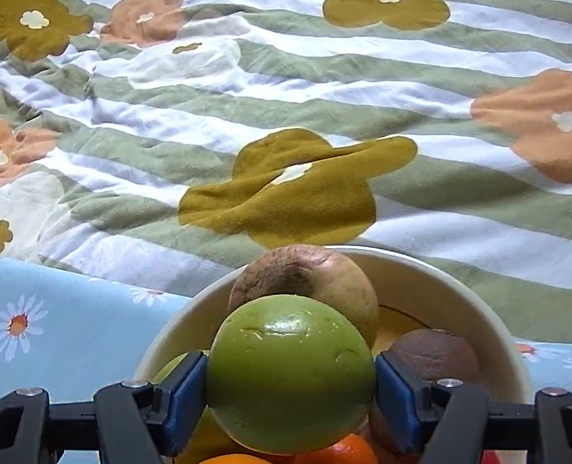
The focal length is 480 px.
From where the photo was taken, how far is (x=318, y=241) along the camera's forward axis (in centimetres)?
54.3

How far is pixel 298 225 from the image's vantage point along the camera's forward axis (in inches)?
22.05

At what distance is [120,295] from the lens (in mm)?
321

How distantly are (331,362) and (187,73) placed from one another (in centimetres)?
83.1

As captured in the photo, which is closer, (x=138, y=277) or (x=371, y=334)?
(x=371, y=334)

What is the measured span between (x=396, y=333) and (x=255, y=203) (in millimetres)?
359

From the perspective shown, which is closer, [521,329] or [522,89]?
[521,329]

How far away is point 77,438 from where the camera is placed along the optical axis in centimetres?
8.6

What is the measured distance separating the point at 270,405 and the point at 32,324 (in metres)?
0.267

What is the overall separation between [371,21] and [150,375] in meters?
0.815

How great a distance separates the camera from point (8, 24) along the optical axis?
96.1cm

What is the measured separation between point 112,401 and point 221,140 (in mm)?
653

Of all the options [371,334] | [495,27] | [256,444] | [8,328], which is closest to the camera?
[256,444]

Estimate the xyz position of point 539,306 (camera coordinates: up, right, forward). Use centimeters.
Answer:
(-7.5, 26.1, 44.4)

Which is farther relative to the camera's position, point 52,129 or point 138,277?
point 52,129

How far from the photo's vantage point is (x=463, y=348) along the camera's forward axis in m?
0.213

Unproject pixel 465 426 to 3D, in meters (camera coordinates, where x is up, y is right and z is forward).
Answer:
(-0.035, 0.032, 0.077)

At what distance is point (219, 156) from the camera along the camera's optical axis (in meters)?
0.696

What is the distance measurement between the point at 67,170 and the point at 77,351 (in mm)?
537

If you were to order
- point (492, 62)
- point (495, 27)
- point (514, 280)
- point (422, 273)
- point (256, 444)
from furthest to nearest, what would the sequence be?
point (495, 27) > point (492, 62) > point (514, 280) > point (422, 273) > point (256, 444)

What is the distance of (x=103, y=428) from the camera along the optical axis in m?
0.078

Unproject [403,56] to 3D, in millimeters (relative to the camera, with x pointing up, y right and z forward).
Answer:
(299, 198, 766)

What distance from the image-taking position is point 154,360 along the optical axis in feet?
0.790
